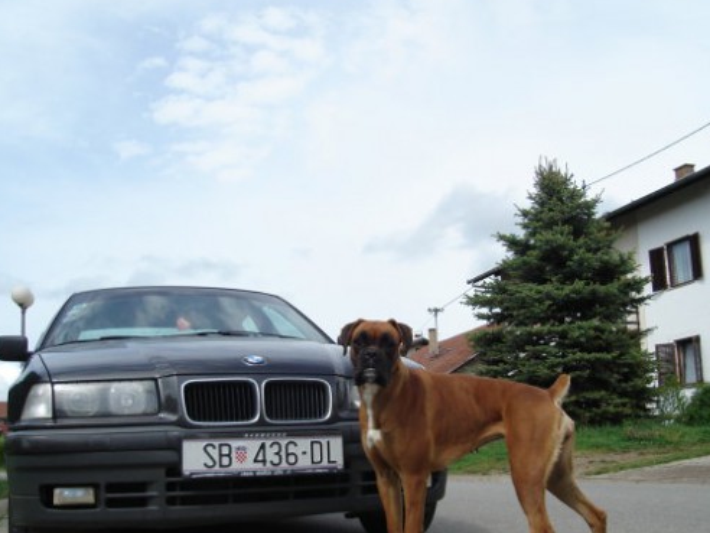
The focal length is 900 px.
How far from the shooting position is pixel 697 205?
1059 inches

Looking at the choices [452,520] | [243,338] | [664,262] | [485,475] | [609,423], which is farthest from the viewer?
[664,262]

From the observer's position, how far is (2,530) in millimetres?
7232

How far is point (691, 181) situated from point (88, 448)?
81.6 ft

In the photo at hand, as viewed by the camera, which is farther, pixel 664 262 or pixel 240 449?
pixel 664 262

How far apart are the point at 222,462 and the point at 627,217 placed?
27887mm

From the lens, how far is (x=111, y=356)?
4.75 meters

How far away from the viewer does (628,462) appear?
12940 millimetres

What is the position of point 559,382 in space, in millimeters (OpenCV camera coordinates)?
(934, 528, 4117)

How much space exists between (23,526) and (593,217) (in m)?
18.0

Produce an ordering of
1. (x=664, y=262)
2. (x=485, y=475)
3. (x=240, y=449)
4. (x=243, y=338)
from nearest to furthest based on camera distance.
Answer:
(x=240, y=449)
(x=243, y=338)
(x=485, y=475)
(x=664, y=262)

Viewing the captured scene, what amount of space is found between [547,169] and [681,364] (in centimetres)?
1000

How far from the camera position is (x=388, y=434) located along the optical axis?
4.02 metres

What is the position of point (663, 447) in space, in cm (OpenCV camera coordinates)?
(504, 295, 1471)

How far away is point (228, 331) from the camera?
5.80 metres

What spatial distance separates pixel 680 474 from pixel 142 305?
7657mm

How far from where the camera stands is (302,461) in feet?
14.8

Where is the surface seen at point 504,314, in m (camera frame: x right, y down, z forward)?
(3.45, 1.10, 20.85)

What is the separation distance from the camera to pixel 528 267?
20.3 meters

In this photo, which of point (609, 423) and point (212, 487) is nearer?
point (212, 487)

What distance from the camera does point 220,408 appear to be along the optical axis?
14.9ft

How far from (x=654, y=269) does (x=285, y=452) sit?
2634 centimetres

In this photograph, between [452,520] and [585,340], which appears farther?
[585,340]
